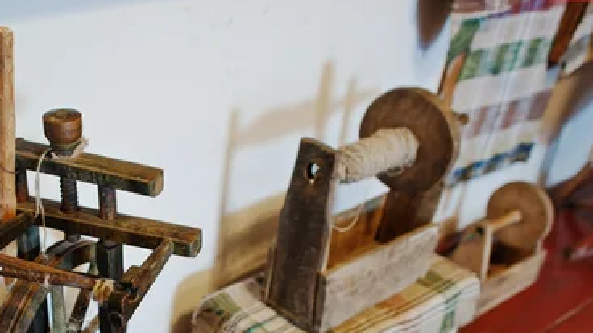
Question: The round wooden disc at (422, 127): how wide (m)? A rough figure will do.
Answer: Just about 0.21 meters.

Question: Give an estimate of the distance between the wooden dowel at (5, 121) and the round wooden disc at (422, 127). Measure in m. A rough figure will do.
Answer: It's about 0.94 meters.

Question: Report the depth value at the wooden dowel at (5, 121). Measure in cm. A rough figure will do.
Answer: The wooden dowel at (5, 121) sits about 139 centimeters away.

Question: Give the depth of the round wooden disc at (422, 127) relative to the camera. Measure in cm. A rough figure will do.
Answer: Approximately 192 centimeters.

